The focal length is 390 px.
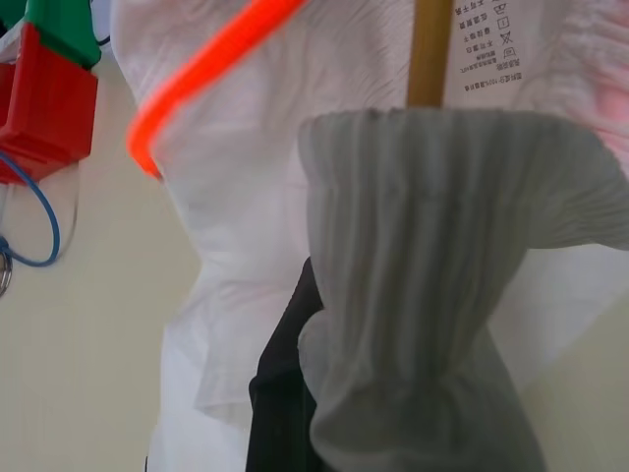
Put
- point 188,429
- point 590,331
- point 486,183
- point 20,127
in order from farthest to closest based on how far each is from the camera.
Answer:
point 20,127, point 188,429, point 590,331, point 486,183

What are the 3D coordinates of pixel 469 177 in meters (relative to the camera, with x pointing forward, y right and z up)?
(0.084, 0.034, 0.013)

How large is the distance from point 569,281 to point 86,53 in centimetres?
49.5

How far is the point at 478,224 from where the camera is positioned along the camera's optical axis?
8.2 centimetres

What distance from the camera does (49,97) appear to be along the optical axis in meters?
0.38

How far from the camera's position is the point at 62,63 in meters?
0.39

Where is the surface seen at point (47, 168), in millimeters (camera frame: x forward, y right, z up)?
(416, -288, 77)

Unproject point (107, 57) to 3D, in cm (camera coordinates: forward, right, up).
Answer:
(42.4, -22.7, 20.2)

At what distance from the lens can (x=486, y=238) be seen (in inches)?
3.27

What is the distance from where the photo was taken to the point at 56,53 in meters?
0.39

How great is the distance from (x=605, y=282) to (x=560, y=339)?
1.02 inches

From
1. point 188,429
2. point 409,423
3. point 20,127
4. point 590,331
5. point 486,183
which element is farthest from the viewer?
point 20,127

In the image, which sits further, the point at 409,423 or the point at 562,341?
the point at 562,341

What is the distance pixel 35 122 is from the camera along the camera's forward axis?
36.0 centimetres

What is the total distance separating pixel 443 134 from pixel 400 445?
6.2cm

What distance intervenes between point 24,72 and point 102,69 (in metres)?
0.09

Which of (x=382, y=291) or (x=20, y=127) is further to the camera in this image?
(x=20, y=127)

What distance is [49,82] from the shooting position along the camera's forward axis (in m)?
0.38

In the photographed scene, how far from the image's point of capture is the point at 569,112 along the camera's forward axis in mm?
147

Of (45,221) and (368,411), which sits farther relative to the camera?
(45,221)

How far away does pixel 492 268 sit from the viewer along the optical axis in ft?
0.27

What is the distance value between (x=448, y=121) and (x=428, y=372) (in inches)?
2.10

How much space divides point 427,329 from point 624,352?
4.30 inches
